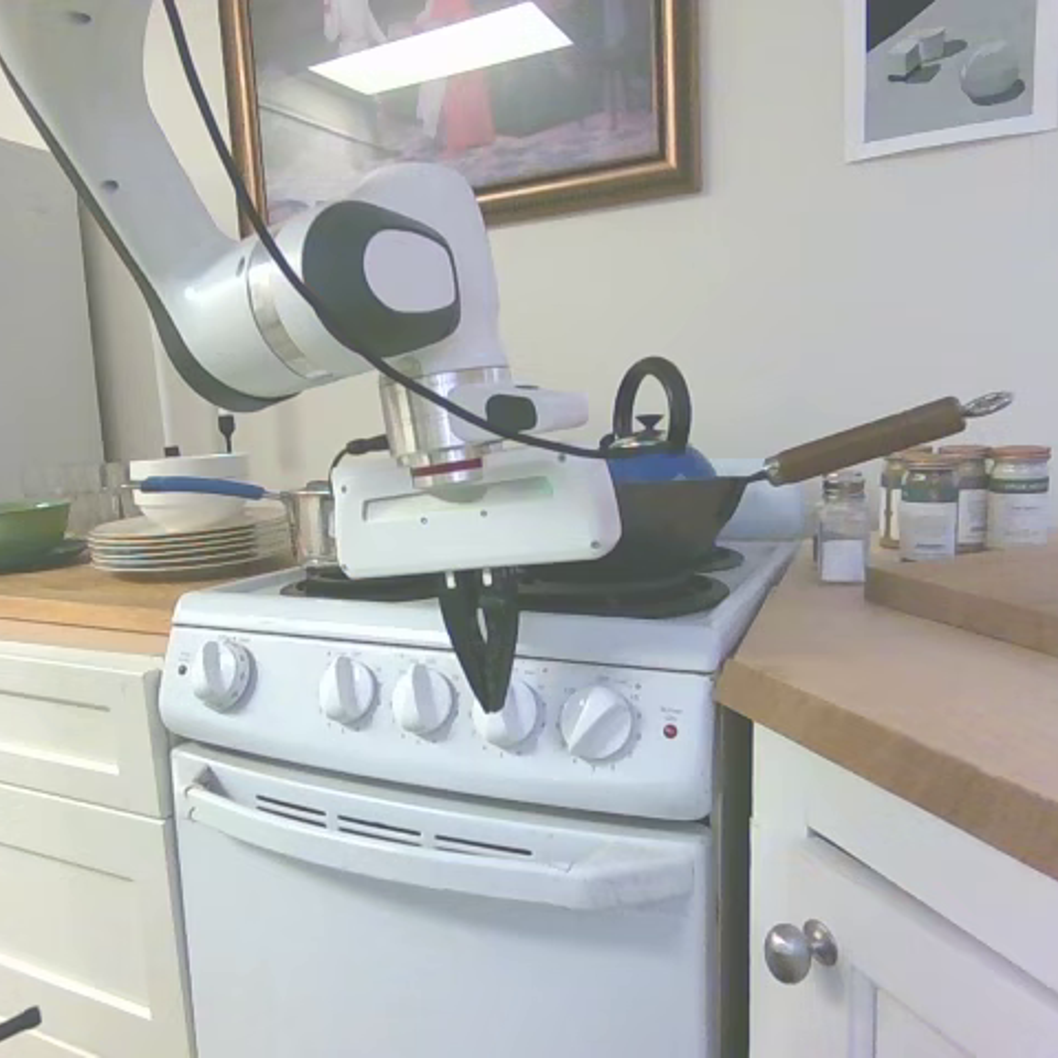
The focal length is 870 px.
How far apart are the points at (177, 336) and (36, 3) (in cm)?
18.0
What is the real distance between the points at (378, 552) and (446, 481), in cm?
7.5
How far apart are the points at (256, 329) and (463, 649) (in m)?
0.247
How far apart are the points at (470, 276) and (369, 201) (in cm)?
7.9
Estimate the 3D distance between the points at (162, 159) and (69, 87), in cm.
6.9
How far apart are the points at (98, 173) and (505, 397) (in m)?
0.258
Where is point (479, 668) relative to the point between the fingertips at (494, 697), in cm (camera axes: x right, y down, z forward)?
-1.1, -2.1, -0.9
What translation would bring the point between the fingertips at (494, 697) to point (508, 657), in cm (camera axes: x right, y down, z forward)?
0.9, -2.8, -0.7
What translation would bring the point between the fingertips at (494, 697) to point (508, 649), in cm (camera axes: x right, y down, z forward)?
0.8, -3.4, -0.8
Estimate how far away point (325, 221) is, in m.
0.454
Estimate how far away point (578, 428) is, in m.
0.540
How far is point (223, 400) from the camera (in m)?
0.545
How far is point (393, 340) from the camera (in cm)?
47.1
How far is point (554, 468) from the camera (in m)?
0.524
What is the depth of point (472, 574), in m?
0.574
